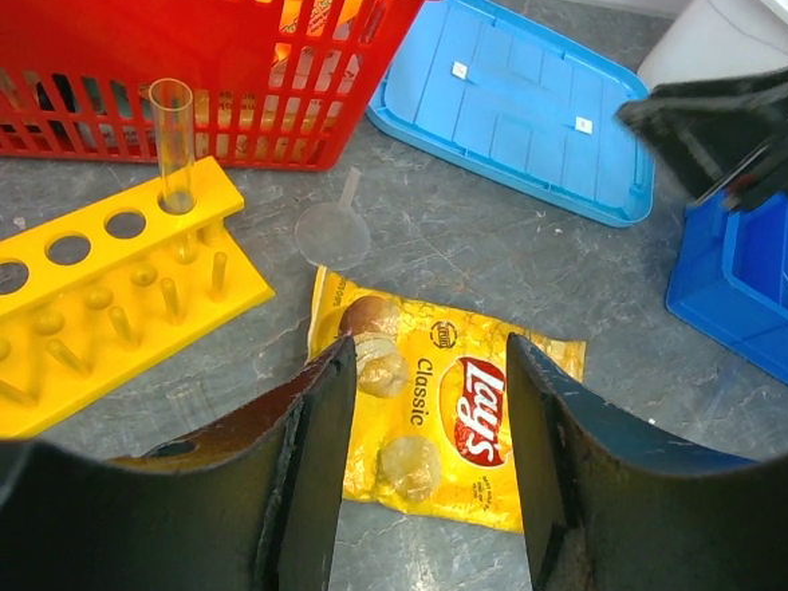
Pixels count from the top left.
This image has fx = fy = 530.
I'm aiming for the yellow test tube rack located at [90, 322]: left or right from here? Reply in plain English.
It's left for the yellow test tube rack.
If the gripper moves 100 millimetres in the direction it points, is it still short of the yellow chips bag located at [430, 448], or not? Answer yes or no.
no
Would a 80 millimetres advance of the TCP along its approach vector fall short of the yellow test tube rack? Answer yes or no.
yes
